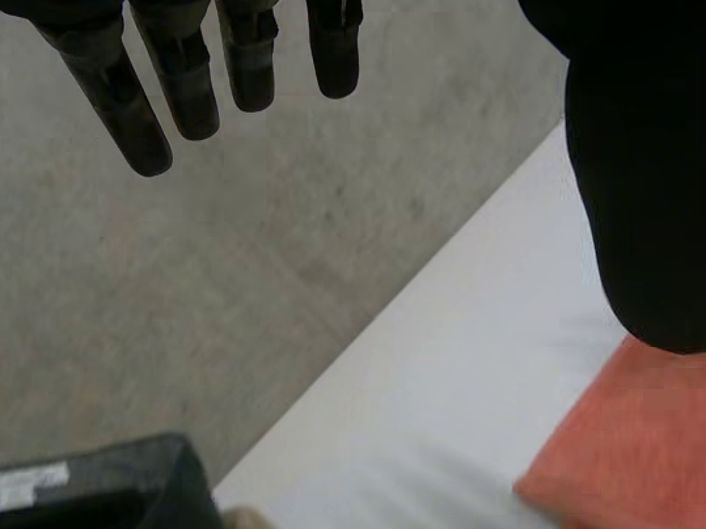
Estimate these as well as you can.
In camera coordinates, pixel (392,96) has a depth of 0.764 m.
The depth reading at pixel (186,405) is 0.633 m.
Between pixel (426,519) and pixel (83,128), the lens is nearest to pixel (426,519).
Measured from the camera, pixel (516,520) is 0.286 m away.
